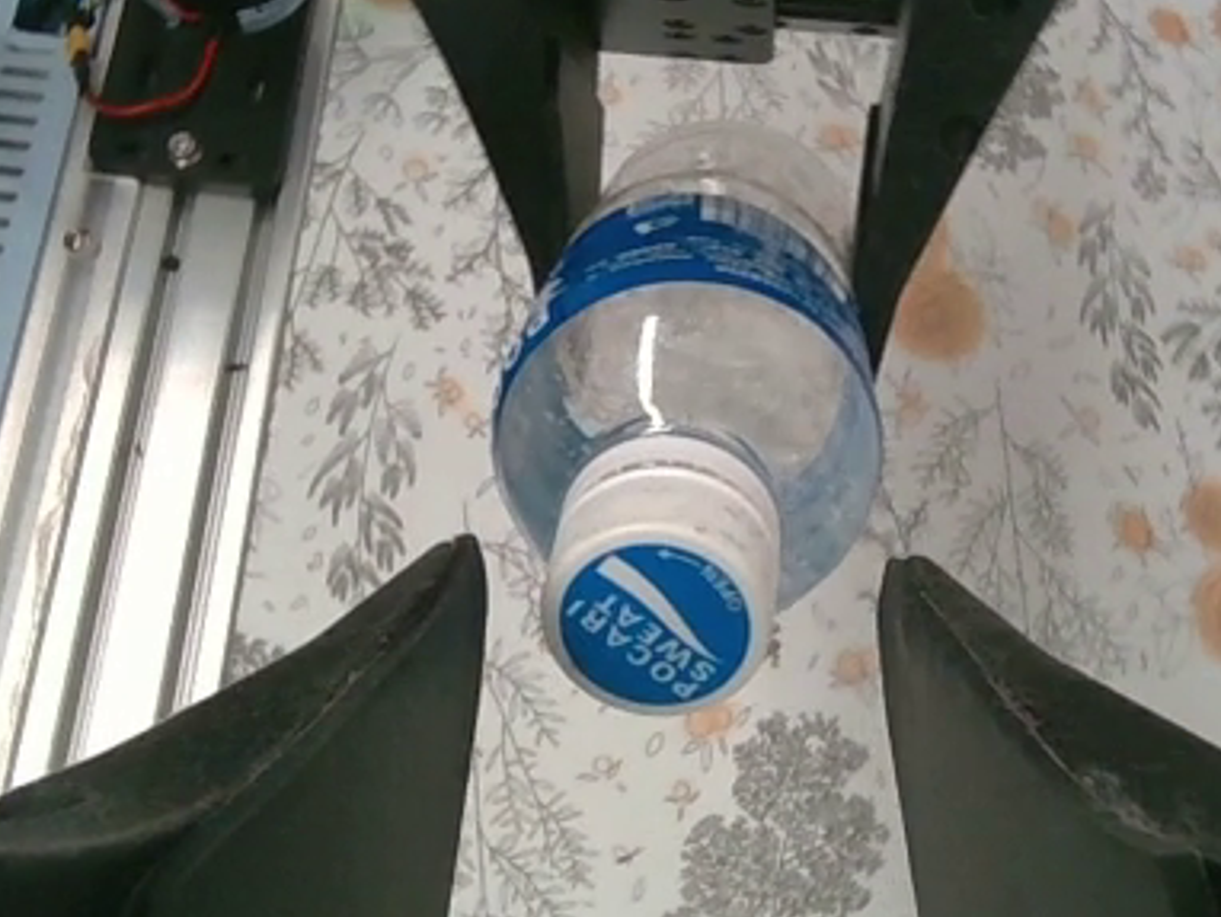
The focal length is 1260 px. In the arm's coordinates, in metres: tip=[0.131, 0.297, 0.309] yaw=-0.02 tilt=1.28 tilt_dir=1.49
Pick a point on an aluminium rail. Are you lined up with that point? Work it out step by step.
Aluminium rail: pixel (84, 461)
Where the gripper would land if lowered vertically: (682, 581)
Gap right in the image ≈ -0.154 m
Gap up in the image ≈ 0.116 m
Image right, in the arm's axes = (cos(yaw), sin(yaw)) = (cos(-0.02), sin(-0.02)) = (1.000, -0.020)
Image up, in the arm's axes = (-sin(yaw), cos(yaw)) = (0.020, 1.000)
Move = gap right × image right + gap up × image up = -0.154 × (1.000, -0.020) + 0.116 × (0.020, 1.000) = (-0.152, 0.119) m
Goal = tip + move = (0.131, 0.297) + (-0.152, 0.119) = (-0.021, 0.416) m
Distance to move = √((-0.152)² + 0.119²) = 0.193 m
Lined up (within 0.02 m)? 0.193 ≥ 0.02, so no
